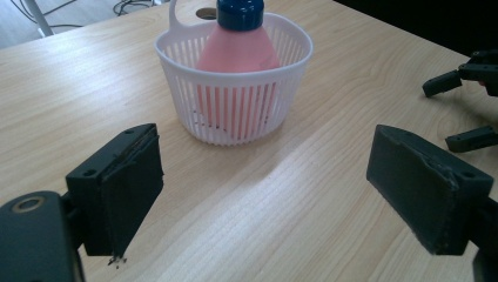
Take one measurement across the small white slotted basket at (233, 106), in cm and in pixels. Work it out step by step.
True span ≈ 12.1 cm
Edges: (162, 67), (297, 86)
Span in pixels = √((297 − 162)² + (86 − 67)²) = 136 px
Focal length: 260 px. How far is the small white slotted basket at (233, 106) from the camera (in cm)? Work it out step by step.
Depth = focal length × true span ÷ span in pixels = 260 × 12.1 ÷ 136 = 23.1 cm
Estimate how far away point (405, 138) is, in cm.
8.6
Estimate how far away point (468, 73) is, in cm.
31.4
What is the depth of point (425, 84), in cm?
33.6
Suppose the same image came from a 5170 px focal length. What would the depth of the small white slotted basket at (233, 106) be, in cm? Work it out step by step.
Depth = focal length × true span ÷ span in pixels = 5170 × 12.1 ÷ 136 = 460.0 cm
